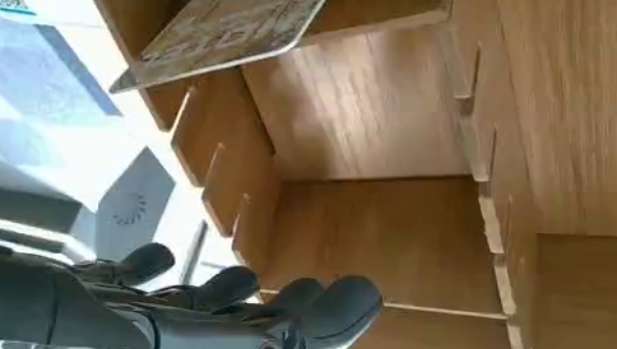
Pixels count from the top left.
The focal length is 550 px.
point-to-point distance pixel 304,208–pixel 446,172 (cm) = 6
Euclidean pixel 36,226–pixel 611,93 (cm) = 345
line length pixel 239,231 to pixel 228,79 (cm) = 6
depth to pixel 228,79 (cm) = 22
